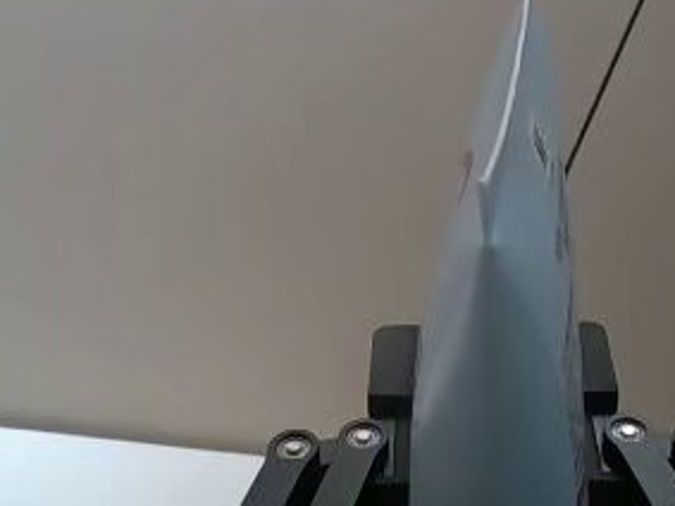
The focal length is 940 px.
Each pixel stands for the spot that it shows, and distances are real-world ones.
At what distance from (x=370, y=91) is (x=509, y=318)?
1.411 ft

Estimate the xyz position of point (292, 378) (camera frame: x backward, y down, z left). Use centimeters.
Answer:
(-62.6, 8.1, 2.8)

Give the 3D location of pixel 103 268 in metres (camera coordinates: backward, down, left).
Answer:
(-0.563, 0.008, 0.133)

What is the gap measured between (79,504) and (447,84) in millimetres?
314

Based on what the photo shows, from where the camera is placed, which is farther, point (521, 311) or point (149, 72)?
point (149, 72)

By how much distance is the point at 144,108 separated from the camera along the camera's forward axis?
0.522 metres

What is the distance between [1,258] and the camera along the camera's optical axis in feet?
1.802

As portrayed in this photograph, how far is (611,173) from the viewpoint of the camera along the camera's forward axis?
23.51 inches

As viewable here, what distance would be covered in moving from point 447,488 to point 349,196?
44.2 cm

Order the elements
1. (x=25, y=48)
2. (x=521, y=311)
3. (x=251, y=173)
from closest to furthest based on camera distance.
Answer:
1. (x=521, y=311)
2. (x=25, y=48)
3. (x=251, y=173)

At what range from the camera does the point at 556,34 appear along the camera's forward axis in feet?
1.791

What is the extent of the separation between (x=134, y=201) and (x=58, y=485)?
0.165 metres

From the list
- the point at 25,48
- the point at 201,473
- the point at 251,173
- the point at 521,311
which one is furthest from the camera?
the point at 201,473

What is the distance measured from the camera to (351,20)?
52.0cm

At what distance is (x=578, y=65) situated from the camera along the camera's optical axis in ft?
1.829

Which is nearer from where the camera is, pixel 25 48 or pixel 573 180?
pixel 25 48

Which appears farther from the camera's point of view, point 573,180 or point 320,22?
point 573,180

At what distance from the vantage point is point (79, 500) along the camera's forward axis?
0.549m

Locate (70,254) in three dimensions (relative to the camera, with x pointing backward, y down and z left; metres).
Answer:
(-0.555, 0.000, 0.149)

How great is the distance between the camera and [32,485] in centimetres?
54.7

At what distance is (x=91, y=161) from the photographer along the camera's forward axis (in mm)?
530

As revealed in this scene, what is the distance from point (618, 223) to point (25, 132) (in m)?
0.369

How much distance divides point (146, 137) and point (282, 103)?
7.6 centimetres
